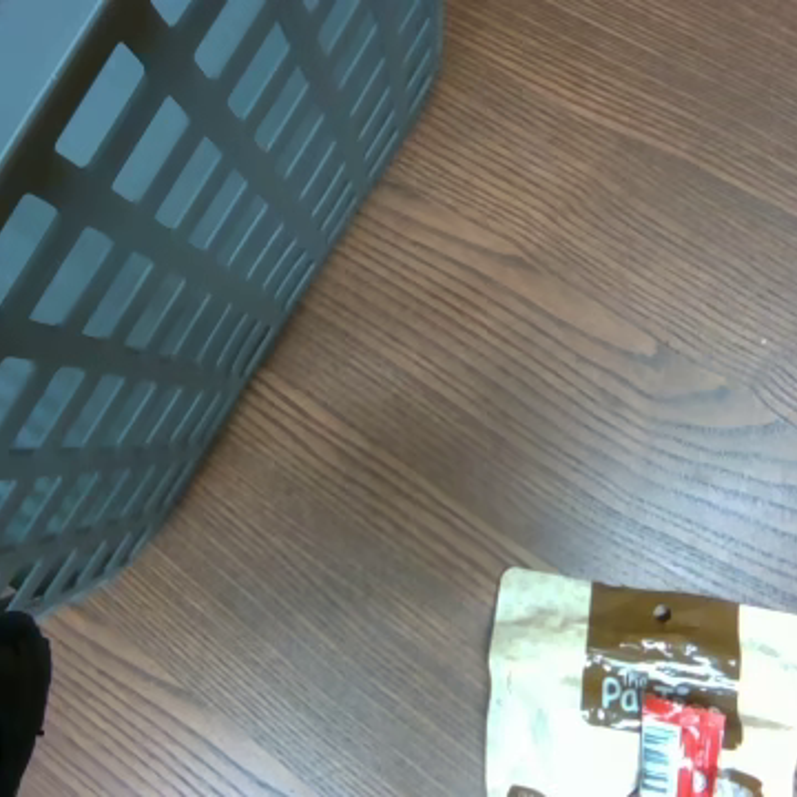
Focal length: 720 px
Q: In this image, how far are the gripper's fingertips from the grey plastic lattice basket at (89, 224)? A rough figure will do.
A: 5 in
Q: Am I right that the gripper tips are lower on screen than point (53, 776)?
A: no
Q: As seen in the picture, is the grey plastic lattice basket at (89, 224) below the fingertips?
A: no
